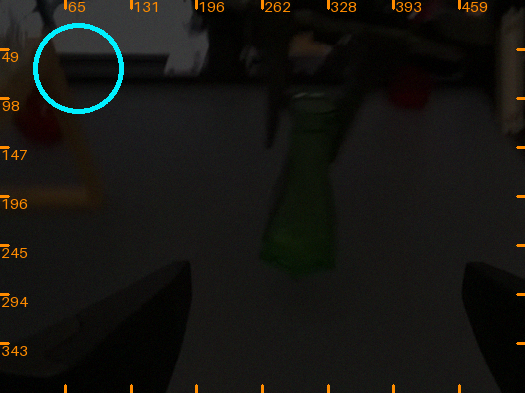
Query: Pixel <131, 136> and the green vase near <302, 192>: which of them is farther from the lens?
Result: Pixel <131, 136>
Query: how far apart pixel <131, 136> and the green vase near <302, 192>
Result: 31.4 cm
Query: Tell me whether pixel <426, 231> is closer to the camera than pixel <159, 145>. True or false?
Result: True
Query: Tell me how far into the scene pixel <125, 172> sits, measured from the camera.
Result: 47.1 cm
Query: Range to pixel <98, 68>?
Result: 62.0 cm
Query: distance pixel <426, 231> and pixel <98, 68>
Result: 49.2 cm
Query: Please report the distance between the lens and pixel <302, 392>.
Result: 29.7 cm
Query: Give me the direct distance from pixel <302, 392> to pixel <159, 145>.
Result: 32.3 cm
